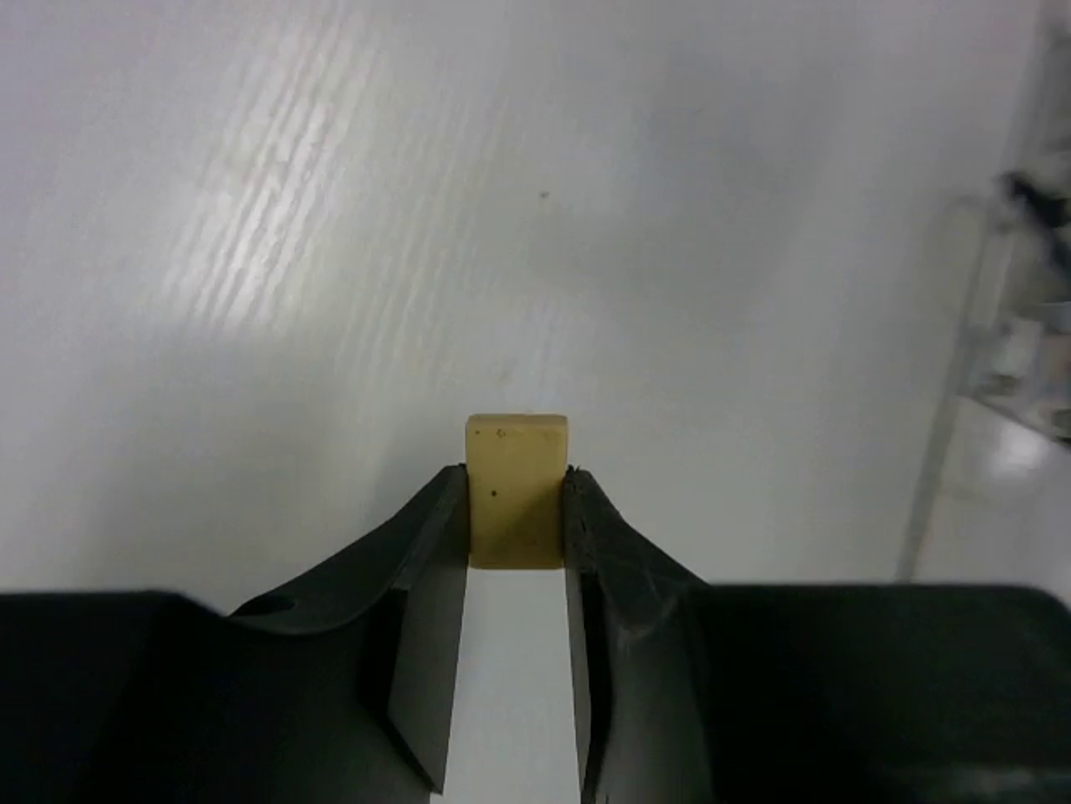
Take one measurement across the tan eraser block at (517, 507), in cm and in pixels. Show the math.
Physical size ≈ 3.5 cm
Edge pixels: (517, 414), (517, 568)
Size in the image = 568 - 414 = 154 px
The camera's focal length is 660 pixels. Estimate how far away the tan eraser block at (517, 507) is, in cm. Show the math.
Depth = focal length * physical size / size in the image = 660 * 3.5 / 154 = 15.0 cm
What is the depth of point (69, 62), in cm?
16.2
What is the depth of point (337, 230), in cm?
19.2
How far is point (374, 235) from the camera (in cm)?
19.7
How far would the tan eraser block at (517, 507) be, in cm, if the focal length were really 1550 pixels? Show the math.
Depth = focal length * physical size / size in the image = 1550 * 3.5 / 154 = 35.2 cm
